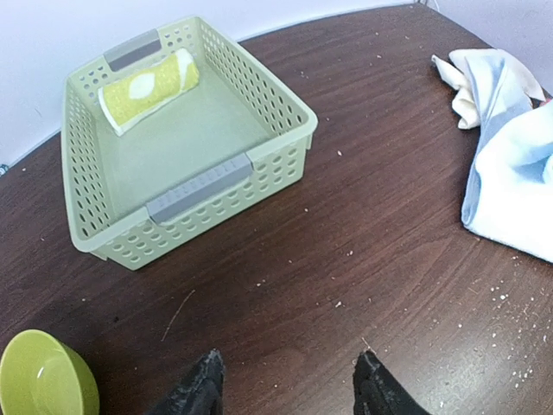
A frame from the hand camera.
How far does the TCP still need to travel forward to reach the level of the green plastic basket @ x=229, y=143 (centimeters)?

Around 25.4 centimeters forward.

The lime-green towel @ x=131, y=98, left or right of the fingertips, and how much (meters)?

It's 0.190 meters to the left.

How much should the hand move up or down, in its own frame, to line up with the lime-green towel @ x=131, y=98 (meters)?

The up/down move of the end effector in its own frame that lines it up with the lime-green towel @ x=131, y=98 is 0.093 meters up.

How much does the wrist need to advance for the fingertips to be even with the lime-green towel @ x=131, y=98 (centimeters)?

That'd be 27.0 centimeters.

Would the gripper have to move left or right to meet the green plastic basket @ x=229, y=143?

Left!

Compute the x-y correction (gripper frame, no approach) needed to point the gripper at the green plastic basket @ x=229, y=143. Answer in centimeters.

Shift 6.5 centimeters to the left and 3.2 centimeters up.

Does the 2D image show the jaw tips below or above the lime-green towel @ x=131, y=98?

The jaw tips appear below the lime-green towel @ x=131, y=98 in the 2D image.

